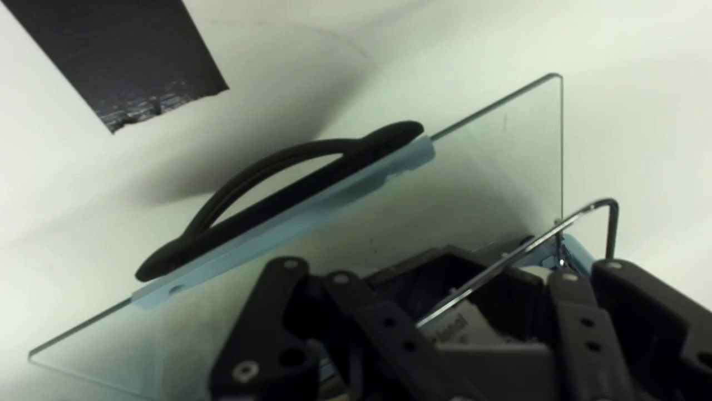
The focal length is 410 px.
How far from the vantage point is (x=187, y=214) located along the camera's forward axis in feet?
0.665

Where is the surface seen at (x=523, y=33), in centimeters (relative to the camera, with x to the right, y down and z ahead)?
(7.8, -7.9, 19.3)

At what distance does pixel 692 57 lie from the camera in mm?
238

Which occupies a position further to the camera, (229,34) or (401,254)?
(401,254)

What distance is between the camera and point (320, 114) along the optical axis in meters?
0.188

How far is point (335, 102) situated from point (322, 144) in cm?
2.3

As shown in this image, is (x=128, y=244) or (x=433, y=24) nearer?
(x=433, y=24)

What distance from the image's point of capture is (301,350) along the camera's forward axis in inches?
3.65

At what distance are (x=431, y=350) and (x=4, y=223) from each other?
0.625 feet

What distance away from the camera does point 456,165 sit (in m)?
0.232

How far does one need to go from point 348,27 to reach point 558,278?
0.121 metres

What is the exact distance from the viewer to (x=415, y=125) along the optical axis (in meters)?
0.163

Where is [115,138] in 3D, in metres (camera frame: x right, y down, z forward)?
(-0.098, -0.026, 0.166)

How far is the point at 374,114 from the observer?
0.197 metres

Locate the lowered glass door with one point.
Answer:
[501, 161]

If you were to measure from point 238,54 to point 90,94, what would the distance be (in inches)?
2.20

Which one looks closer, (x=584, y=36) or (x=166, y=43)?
(x=166, y=43)

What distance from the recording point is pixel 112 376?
0.200 m
